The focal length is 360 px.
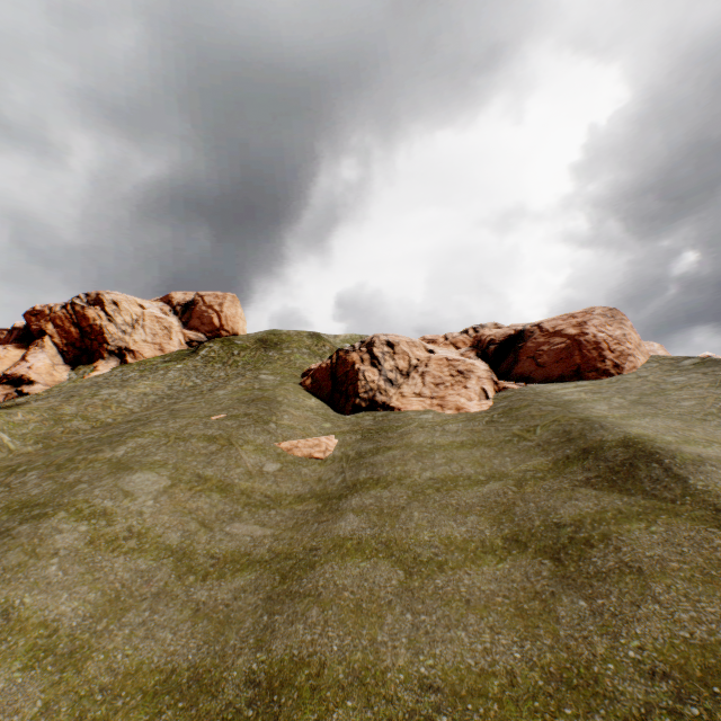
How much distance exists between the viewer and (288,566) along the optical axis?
29.5ft

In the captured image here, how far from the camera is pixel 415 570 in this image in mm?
7902

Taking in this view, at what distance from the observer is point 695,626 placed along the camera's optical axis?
16.8ft

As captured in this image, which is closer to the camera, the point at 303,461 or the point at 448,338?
the point at 303,461

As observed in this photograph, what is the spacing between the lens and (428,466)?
12.8m

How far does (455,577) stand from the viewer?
7.51m

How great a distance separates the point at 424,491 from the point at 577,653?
591 cm

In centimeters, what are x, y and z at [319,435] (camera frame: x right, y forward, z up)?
(-221, 1941, -403)

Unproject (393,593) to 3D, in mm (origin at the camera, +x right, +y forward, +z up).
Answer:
(682, 7398, -4774)

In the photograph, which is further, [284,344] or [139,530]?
[284,344]

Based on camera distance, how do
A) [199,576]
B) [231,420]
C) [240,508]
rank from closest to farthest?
[199,576], [240,508], [231,420]

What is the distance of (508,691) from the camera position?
5.11 metres

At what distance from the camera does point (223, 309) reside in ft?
177

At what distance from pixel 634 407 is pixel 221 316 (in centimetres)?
5093

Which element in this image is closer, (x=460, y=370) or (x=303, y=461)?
(x=303, y=461)

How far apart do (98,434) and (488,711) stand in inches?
931

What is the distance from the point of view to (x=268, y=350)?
4338 centimetres

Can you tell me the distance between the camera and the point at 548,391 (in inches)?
772

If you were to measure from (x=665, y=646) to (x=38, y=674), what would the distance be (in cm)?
1062

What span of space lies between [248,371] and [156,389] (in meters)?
8.46

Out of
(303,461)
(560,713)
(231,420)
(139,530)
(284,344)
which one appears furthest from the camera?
(284,344)

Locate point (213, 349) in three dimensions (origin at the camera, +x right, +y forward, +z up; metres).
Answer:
(-17.89, 43.88, 1.30)

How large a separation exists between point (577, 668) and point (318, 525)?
6966 mm
